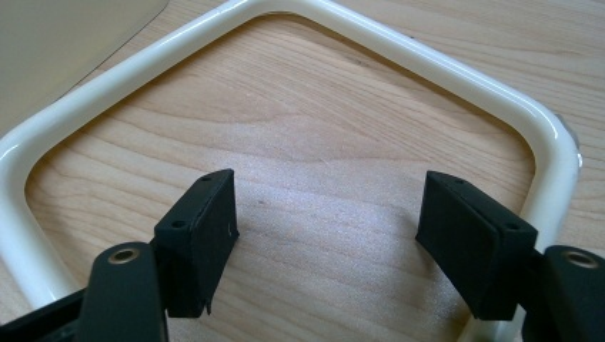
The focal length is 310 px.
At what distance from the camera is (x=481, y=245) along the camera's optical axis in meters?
0.067

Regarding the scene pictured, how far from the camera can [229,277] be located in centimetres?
9.8

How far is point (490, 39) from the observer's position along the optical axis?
158 mm

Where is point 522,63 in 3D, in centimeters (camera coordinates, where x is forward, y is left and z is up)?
(14.9, -10.8, 5.3)

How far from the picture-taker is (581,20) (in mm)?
166

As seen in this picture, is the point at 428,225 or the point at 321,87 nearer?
the point at 428,225

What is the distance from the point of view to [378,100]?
136 mm

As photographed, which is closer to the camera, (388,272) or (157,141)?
(388,272)

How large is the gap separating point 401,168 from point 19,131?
13.9cm

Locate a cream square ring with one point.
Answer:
(428, 57)

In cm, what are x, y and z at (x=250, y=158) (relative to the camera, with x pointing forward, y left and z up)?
(12.0, 2.0, 0.5)

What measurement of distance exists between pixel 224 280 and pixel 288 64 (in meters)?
0.100

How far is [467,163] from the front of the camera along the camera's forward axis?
12.0cm

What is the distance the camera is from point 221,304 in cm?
9.4

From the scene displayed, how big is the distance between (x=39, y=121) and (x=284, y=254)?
0.335 feet

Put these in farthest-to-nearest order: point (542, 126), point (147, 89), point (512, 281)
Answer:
1. point (147, 89)
2. point (542, 126)
3. point (512, 281)

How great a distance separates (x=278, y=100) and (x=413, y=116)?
0.058 m

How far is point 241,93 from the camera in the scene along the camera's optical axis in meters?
0.138
